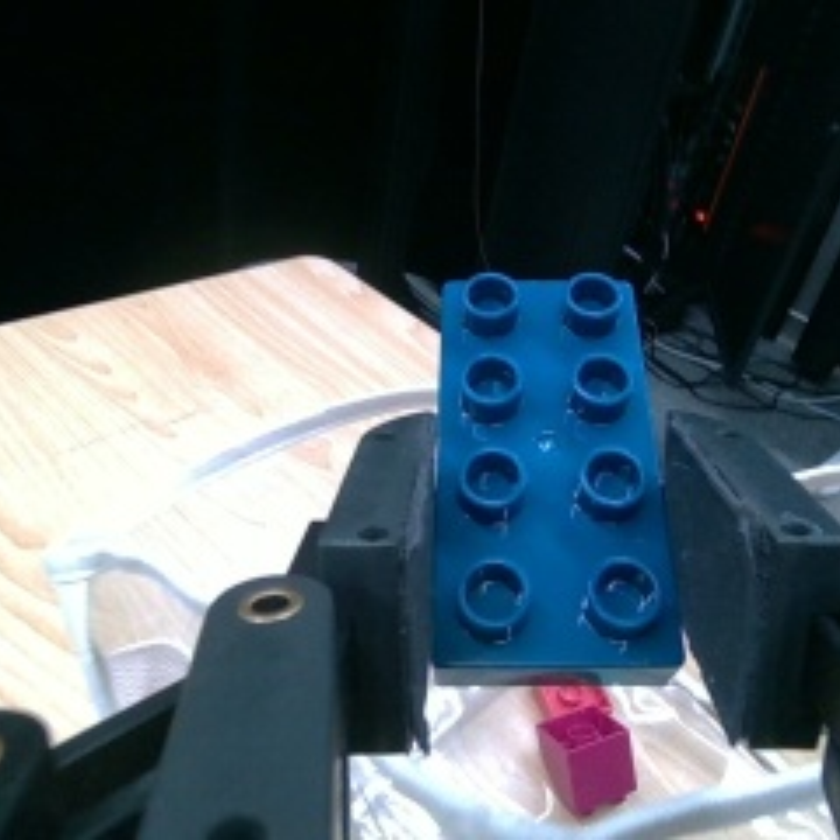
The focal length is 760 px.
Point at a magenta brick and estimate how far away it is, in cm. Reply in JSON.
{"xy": [586, 750], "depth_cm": 32.1}
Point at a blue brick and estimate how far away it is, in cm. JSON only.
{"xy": [551, 477], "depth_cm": 11.2}
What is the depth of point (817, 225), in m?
1.542
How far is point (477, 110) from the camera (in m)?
1.537
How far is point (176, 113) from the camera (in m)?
1.332
